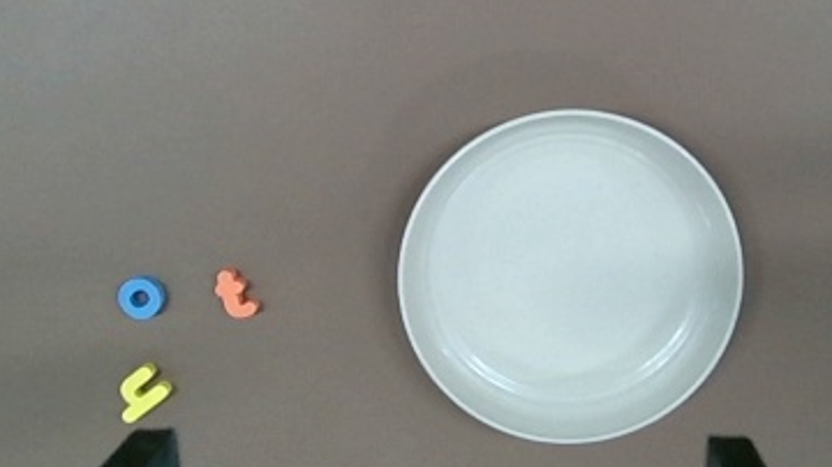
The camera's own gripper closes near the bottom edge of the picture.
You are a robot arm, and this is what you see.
Q1. Give me the side offset to the beige plate located at <572, 276>, measured from the fingertips. Measure in centimetres.
A1. Just about 5.1 cm to the right.

Q2. Depth to the beige plate located at <572, 276>, please. Measure in centimetres.
A2. It's roughly 53.2 cm from the lens.

